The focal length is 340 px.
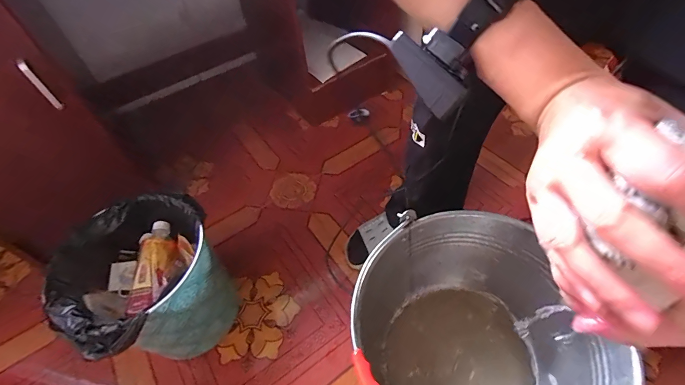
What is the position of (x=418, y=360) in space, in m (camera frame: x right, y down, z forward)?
(0.132, 0.292, 0.591)

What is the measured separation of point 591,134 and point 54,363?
989 millimetres

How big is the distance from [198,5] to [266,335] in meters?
1.224

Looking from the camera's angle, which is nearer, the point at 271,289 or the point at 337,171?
the point at 271,289

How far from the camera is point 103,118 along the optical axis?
3.411 feet

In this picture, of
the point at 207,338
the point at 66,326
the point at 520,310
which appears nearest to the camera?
the point at 66,326

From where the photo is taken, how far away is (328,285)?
777 millimetres

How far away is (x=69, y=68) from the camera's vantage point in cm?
98.6

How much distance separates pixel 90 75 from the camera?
3.471ft

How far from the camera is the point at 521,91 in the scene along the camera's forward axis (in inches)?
9.31

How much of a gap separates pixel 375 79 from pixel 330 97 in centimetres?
17.7

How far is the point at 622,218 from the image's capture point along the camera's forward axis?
0.485 feet

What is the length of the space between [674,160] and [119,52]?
54.60 inches

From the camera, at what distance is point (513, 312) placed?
59.2 cm

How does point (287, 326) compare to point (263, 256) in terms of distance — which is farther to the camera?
point (263, 256)

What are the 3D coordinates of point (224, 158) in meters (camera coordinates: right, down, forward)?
(-0.366, -0.107, 1.068)

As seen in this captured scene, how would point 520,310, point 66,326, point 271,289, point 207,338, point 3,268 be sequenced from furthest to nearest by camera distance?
point 3,268 → point 271,289 → point 207,338 → point 520,310 → point 66,326

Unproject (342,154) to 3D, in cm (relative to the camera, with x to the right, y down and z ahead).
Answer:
(0.0, -11.7, 103.6)

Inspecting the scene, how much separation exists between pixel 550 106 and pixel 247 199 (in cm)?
83.7

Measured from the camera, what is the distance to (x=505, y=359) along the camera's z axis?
22.26 inches

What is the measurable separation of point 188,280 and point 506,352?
1.770 feet

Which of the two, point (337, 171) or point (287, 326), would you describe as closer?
point (287, 326)

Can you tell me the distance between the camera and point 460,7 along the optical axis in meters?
0.241
